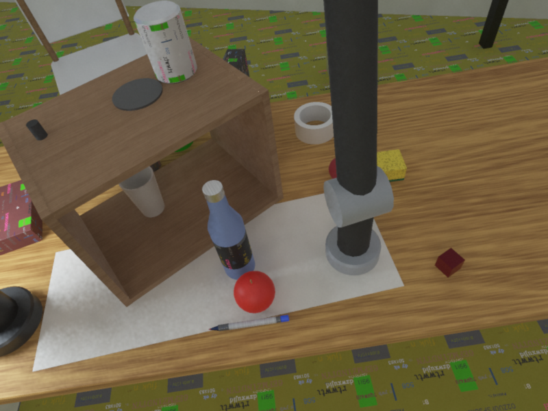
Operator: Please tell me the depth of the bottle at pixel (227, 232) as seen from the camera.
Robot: roughly 24 inches
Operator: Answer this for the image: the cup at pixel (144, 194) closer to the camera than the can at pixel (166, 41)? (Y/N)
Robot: N
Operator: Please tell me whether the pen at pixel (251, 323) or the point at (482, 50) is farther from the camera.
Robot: the point at (482, 50)
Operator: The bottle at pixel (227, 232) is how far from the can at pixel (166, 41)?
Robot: roughly 12 inches
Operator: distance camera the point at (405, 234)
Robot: roughly 30 inches
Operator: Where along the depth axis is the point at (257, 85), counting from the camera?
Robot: roughly 25 inches
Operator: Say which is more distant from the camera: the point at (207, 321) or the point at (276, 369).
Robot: the point at (276, 369)
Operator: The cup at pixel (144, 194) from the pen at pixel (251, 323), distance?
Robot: roughly 13 inches
